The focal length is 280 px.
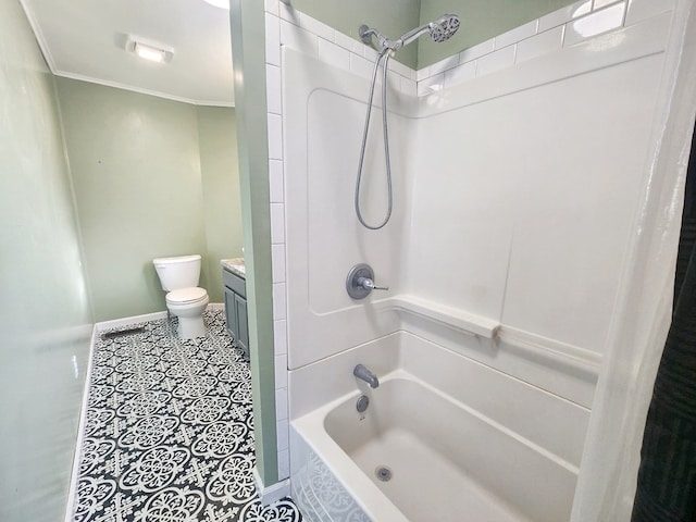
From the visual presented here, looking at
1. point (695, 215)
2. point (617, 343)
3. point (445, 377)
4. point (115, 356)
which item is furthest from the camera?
point (115, 356)

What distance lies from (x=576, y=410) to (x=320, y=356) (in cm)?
101

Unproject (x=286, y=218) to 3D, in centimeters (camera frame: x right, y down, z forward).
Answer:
(-24, -16, 106)

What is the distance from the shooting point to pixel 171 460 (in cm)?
144

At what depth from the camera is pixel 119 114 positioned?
2.60 m

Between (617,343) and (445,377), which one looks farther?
(445,377)

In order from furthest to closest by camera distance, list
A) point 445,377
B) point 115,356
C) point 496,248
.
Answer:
point 115,356 > point 445,377 > point 496,248

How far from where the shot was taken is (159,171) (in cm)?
287

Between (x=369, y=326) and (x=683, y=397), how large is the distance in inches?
47.3

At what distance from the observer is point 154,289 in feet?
9.95

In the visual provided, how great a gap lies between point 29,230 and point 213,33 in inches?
59.9

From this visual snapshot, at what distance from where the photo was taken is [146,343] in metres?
2.60

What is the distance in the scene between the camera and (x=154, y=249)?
2.96 m

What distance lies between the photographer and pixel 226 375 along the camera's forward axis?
2.14 meters

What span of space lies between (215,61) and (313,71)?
162cm

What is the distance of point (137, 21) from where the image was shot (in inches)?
64.9

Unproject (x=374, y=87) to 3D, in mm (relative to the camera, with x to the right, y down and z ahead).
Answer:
(114, -743, 1184)

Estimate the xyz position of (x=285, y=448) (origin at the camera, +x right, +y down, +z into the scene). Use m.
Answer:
(-0.28, 0.85, 1.25)

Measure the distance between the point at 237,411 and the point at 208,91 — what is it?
288 centimetres

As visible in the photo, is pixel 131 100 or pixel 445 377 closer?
pixel 445 377

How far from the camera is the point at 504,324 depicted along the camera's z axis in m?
1.18

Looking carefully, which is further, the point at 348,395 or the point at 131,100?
the point at 131,100

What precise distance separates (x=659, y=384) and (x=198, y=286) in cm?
362
